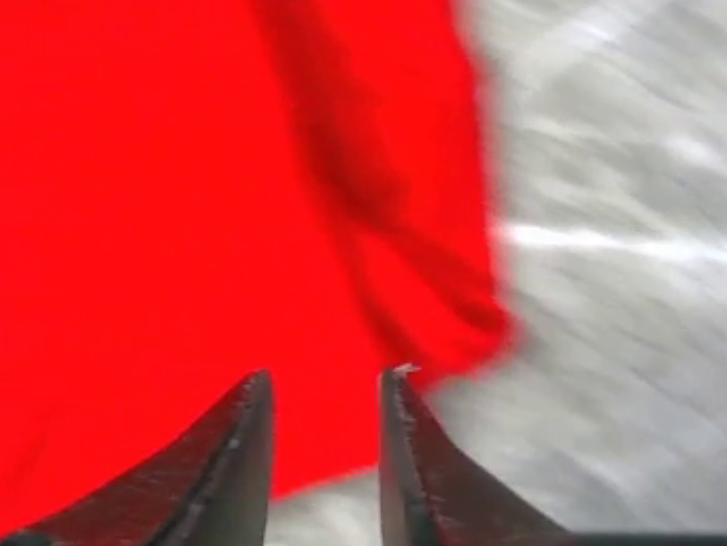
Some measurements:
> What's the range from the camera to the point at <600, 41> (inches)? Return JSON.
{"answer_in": 9.0}
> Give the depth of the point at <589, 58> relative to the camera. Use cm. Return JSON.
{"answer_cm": 22.8}
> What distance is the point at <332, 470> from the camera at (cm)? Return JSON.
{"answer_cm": 22.0}
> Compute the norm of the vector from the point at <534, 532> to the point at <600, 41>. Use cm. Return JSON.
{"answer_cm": 17.8}
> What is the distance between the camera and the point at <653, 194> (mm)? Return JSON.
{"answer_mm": 228}
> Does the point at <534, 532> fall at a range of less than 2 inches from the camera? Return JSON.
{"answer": false}
